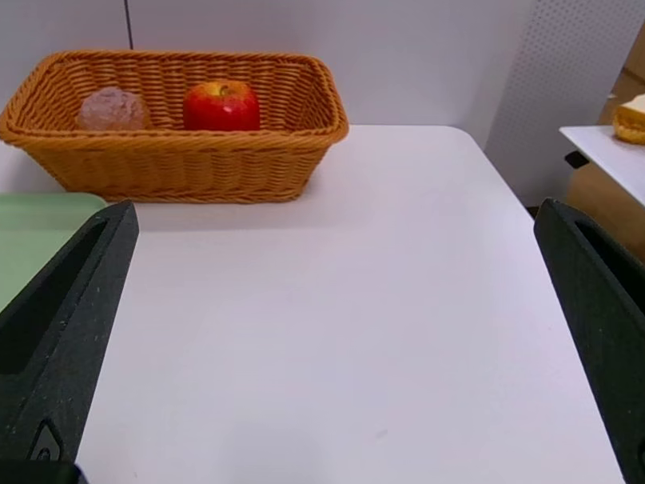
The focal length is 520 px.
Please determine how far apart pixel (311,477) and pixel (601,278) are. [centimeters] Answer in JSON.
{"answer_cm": 23.6}
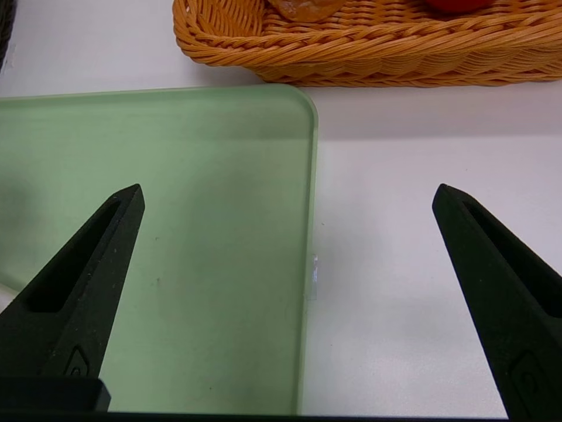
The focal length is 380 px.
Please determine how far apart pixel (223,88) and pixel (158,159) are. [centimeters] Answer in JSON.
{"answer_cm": 8.0}
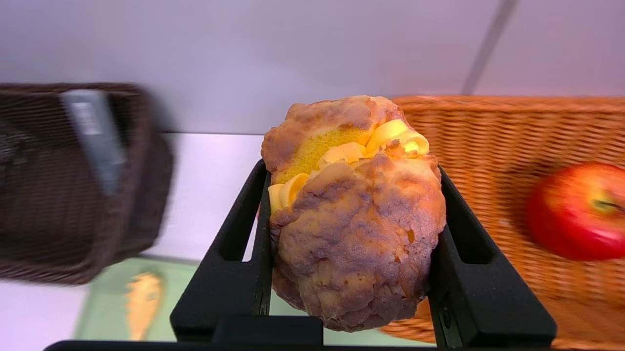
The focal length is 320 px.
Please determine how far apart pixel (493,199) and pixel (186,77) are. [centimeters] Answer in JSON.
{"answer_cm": 33.8}
